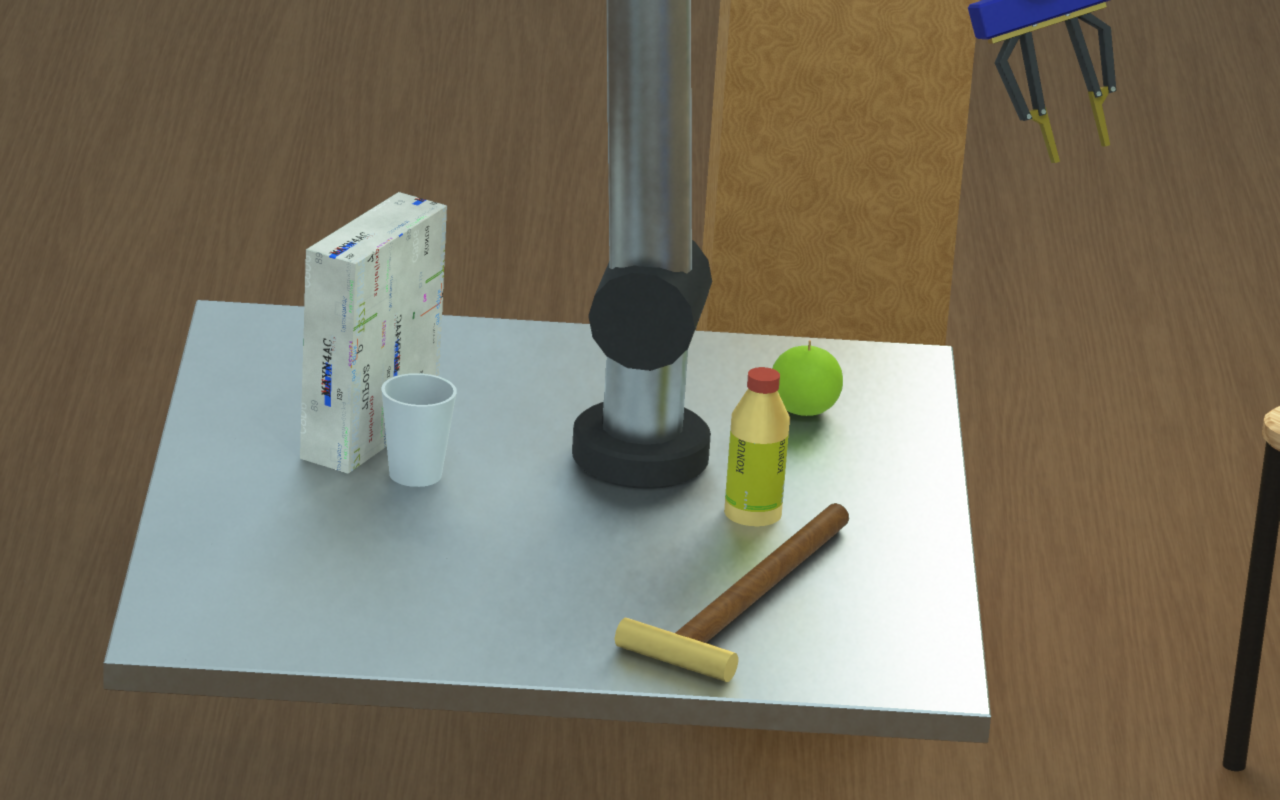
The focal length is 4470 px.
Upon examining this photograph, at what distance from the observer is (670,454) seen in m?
4.232

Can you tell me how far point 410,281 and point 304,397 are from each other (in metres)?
0.149

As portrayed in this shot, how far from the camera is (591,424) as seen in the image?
4279 millimetres

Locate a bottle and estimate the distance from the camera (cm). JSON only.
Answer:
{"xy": [757, 452], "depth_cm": 415.2}

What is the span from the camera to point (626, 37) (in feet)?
13.370

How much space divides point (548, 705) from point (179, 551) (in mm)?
404

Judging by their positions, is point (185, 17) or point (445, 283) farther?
point (185, 17)

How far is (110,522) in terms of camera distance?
5.718 meters

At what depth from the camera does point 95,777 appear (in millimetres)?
5155

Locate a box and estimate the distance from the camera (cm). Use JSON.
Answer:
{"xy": [368, 324], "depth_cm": 418.9}

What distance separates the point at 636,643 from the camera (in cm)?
394.0

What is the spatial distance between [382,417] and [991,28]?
703 millimetres

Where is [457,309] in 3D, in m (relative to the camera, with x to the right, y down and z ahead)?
(-0.260, -0.129, 6.358)

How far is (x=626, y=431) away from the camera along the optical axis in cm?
424.5

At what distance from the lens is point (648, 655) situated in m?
3.942

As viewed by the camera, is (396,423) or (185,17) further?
(185,17)

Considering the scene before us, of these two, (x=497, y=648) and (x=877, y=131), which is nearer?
(x=497, y=648)

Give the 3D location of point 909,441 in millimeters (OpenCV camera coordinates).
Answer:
(263, 41, 4366)

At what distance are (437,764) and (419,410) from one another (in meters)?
1.136
